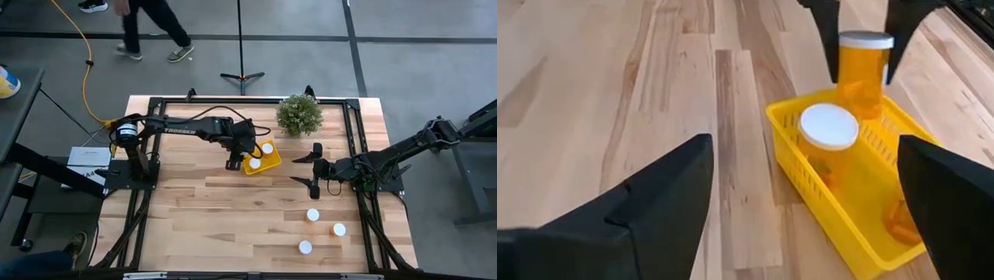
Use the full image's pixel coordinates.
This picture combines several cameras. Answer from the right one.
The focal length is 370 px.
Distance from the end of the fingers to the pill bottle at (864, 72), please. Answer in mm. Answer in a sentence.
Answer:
Distance from the claw tips to the pill bottle at (864, 72) is estimated at 196 millimeters.
